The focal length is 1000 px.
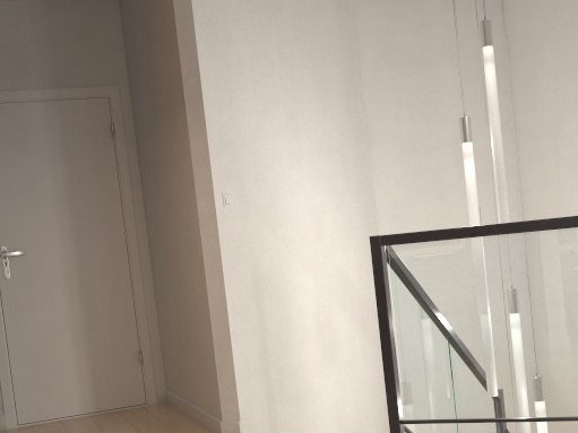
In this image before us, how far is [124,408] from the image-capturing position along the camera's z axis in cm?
667

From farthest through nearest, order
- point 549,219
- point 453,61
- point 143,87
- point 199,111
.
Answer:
point 453,61 → point 143,87 → point 199,111 → point 549,219

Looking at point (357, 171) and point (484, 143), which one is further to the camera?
point (484, 143)

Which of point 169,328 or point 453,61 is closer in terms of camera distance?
point 169,328

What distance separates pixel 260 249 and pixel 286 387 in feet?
2.70

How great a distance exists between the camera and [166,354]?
21.6ft

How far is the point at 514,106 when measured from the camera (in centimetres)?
767

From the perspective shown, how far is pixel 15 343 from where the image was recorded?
21.2ft

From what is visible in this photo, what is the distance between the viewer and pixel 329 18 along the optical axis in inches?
271

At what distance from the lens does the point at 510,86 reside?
769 centimetres

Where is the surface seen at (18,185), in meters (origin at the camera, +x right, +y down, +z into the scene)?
(-1.72, -0.19, 6.53)

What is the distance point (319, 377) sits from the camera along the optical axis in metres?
6.18

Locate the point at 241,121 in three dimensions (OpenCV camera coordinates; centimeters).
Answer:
(-26, -52, 563)

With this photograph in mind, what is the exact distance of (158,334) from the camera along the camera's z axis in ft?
22.2

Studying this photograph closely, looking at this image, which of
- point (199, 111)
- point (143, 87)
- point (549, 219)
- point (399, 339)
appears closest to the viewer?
point (549, 219)

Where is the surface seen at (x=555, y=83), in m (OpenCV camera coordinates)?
(1.90, -0.95, 7.13)

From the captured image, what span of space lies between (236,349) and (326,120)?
197 cm

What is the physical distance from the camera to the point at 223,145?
542 cm

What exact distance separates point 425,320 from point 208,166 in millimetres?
1455

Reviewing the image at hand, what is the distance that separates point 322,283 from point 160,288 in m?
1.07

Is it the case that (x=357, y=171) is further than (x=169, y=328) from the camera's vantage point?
Yes

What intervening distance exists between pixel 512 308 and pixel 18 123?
11.8 feet

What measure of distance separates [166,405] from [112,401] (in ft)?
1.17
